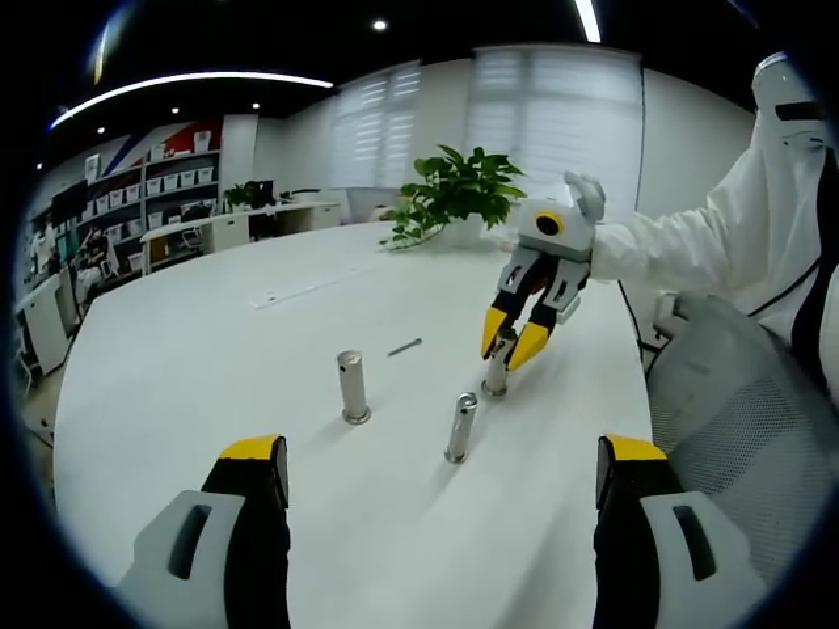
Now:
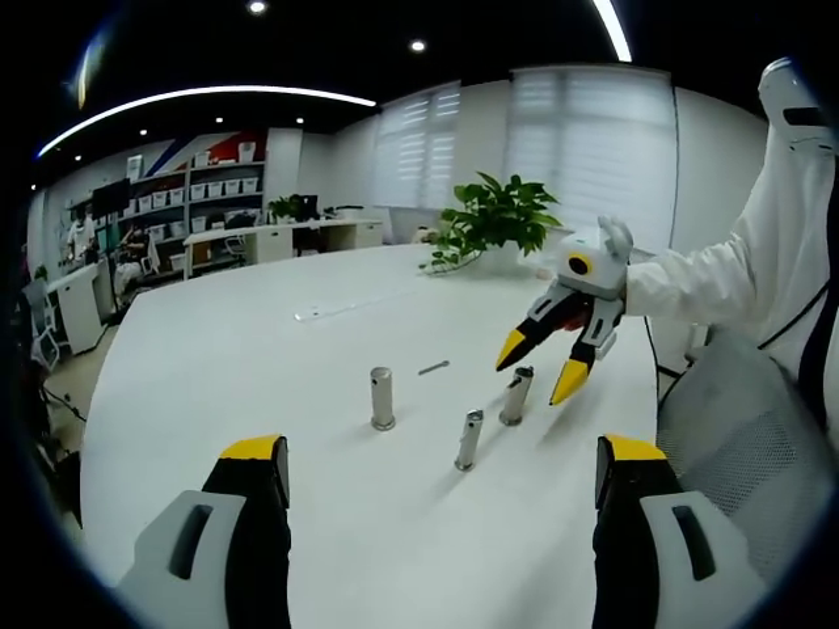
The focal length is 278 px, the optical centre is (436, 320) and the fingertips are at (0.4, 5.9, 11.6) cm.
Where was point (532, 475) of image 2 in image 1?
[522, 458]
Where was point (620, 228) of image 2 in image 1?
[593, 185]
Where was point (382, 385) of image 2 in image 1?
[352, 372]
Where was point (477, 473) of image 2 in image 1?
[469, 463]
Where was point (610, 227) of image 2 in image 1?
[581, 183]
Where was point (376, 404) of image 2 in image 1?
[347, 394]
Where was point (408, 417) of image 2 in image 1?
[383, 406]
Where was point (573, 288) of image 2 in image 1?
[540, 251]
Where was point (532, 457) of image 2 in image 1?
[521, 438]
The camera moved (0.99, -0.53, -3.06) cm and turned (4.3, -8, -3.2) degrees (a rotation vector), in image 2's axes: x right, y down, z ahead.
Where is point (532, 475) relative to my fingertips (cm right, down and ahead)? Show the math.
Match in image 1: (522, 458)
Lens distortion: too large to triangulate
Depth by eye: about 22.0 cm
Right of the camera: about 9.1 cm
Down from the camera: about 14.6 cm
Offset = (right, down, depth) - fingertips = (9.1, 14.6, 22.0) - (0.4, 5.9, 11.6) = (8.7, 8.7, 10.4) cm
Between the fingers? no
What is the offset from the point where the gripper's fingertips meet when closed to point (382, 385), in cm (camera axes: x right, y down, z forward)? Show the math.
Match in image 1: (352, 372)
Lens distortion: small
With the camera's turn undone = (352, 372) rotated by (-4.3, 8, 3.2) degrees = (389, 388)
Parallax in x = 389 - 382 = 7 px, too small to triangulate
Depth by eye: about 24.6 cm
Right of the camera: about -4.9 cm
Down from the camera: about 6.0 cm
Offset = (right, down, depth) - fingertips = (-4.9, 6.0, 24.6) - (0.4, 5.9, 11.6) = (-5.3, 0.1, 13.0) cm
Between the fingers? no
